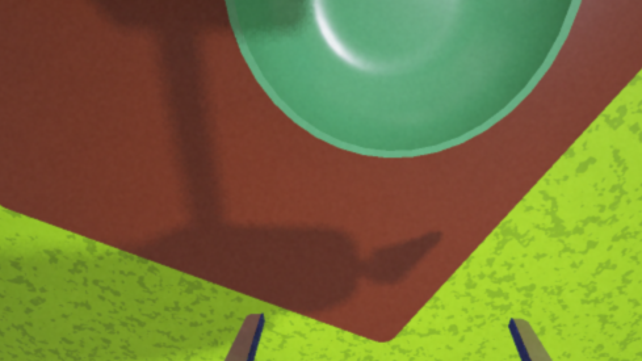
Is the robot's tool lined up with the bowl at pixel (x=402, y=8), allowing 50 millimeters of error?
a) No
b) Yes
a)
What forward advance puts the fingertips level with the bowl at pixel (x=402, y=8)?
a) 118 millimeters
b) 38 millimeters
c) 67 millimeters
c)
What side-to-side motion aligns the claw with point (x=499, y=54)?
a) right: 43 millimeters
b) left: 43 millimeters
a)
Ignoring left-right and up-down, how far ahead of the fingers along the gripper's pointing direction is point (x=499, y=54)?
a) 57 millimeters
b) 109 millimeters
a)
